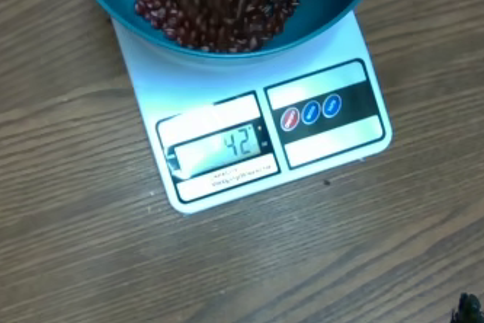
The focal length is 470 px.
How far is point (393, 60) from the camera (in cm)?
32.8
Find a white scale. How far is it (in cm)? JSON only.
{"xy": [257, 120], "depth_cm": 30.3}
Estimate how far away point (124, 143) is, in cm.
31.9
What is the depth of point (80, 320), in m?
0.31
